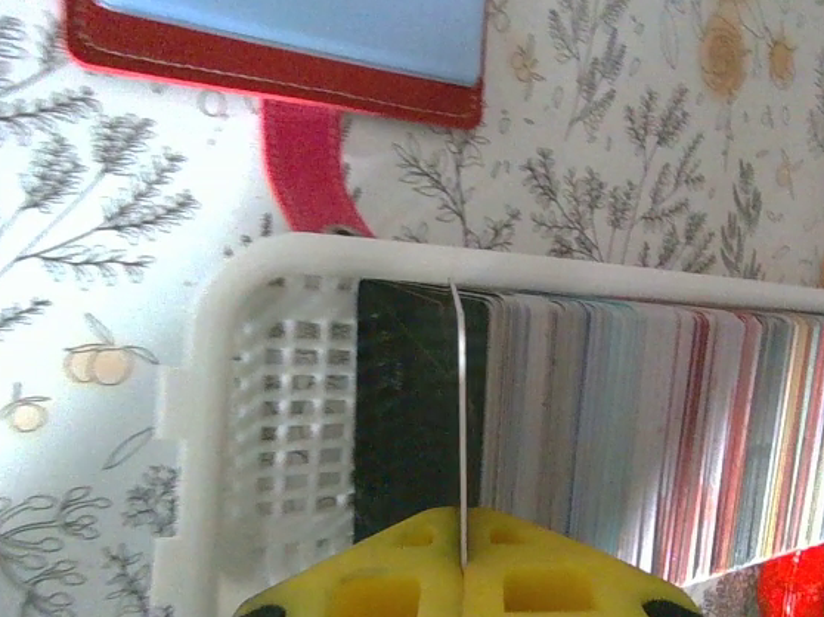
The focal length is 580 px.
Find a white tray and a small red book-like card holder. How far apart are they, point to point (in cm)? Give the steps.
White tray: pixel (259, 406), depth ≈ 15.7 cm
Small red book-like card holder: pixel (111, 42), depth ≈ 12.3 cm
Difference in the image plane ≈ 8.7 cm
Depth difference = 15.7 − 12.3 = 3.4 cm
Straight-line distance = √(difference in the image plane² + depth difference²) = √(8.7² + 3.4²) = 9.3 cm
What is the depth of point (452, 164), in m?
0.176
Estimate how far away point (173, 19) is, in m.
0.128
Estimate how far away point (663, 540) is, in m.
0.166
